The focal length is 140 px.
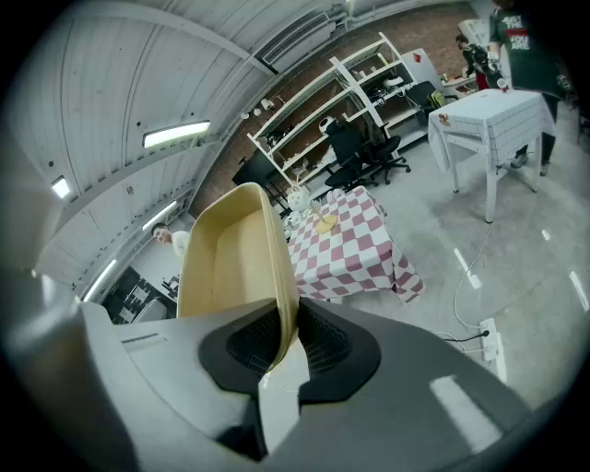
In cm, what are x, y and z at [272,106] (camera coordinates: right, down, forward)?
(-39.9, -219.8, 192.1)

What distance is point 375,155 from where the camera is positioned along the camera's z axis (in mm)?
1568

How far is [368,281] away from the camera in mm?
555

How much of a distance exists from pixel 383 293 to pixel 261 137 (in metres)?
3.236

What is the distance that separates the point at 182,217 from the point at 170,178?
279.9 centimetres

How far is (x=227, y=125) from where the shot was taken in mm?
2682

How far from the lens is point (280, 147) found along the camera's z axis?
2669mm

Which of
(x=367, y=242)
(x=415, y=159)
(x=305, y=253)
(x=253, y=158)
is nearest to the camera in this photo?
(x=367, y=242)

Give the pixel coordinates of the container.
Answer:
(236, 259)

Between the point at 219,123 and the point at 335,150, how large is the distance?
2713mm

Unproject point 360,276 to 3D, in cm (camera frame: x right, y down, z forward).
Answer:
(27.7, 18.5, 54.2)

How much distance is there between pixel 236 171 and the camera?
345.4 centimetres

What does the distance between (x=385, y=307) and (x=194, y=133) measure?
3160mm

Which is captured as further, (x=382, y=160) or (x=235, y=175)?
(x=235, y=175)

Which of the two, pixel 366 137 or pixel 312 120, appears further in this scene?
pixel 312 120

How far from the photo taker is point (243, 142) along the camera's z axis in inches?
115.30

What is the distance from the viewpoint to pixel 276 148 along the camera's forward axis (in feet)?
7.791

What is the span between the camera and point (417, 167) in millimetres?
1445
